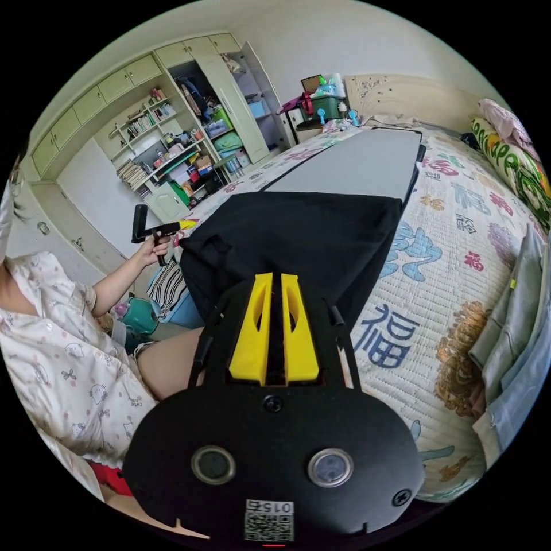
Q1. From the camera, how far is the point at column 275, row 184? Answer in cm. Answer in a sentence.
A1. The point at column 275, row 184 sits 77.5 centimeters from the camera.

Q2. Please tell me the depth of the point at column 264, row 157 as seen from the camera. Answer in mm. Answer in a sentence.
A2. The estimated depth of the point at column 264, row 157 from the camera is 3223 millimeters.

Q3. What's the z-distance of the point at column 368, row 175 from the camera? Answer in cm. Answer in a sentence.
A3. The point at column 368, row 175 has a depth from the camera of 53.3 centimeters.

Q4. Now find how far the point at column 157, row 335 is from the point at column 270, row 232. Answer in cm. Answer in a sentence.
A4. The distance of the point at column 270, row 232 from the point at column 157, row 335 is about 197.9 centimeters.

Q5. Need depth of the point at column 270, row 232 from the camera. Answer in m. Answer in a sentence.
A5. The point at column 270, row 232 lies at roughly 0.491 meters from the camera.

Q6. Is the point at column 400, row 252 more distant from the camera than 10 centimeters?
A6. Yep

